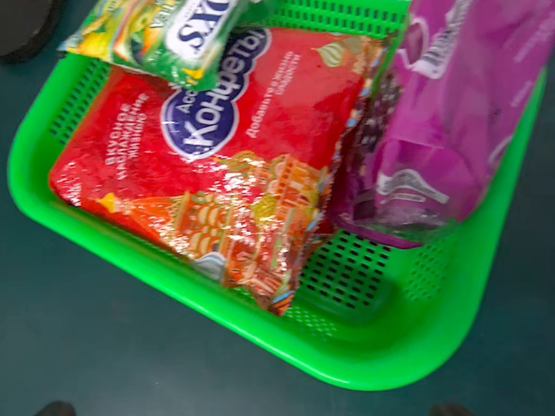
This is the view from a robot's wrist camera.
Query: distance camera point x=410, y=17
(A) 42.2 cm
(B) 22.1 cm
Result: B
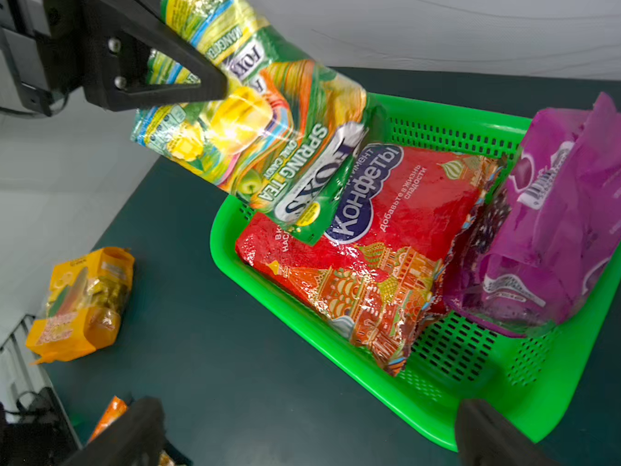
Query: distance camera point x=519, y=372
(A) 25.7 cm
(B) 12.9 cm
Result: A
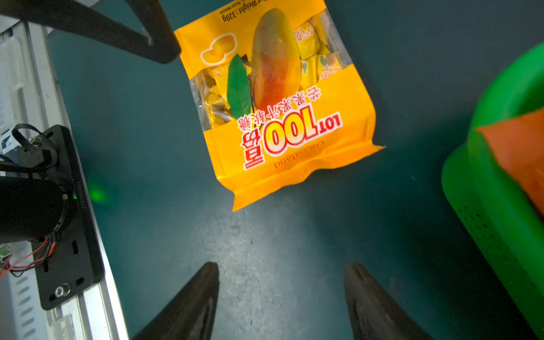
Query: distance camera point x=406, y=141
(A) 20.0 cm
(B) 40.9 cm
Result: A
